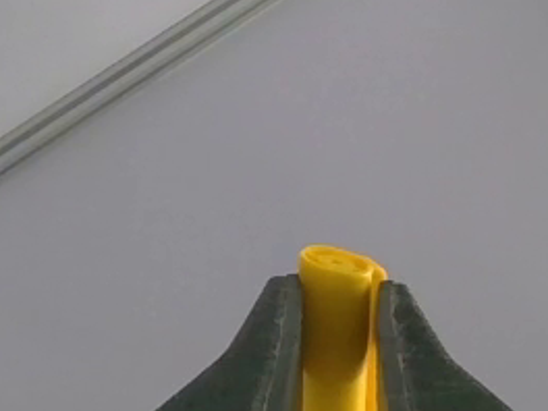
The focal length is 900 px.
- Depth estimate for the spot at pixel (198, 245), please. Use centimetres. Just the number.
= 98.0
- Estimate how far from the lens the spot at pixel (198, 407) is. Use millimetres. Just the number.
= 92
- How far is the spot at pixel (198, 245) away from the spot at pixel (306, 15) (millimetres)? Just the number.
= 295
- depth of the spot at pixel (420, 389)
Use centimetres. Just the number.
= 9.5
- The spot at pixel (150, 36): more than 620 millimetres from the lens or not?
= Yep.
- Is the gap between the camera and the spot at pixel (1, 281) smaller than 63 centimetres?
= Nope.
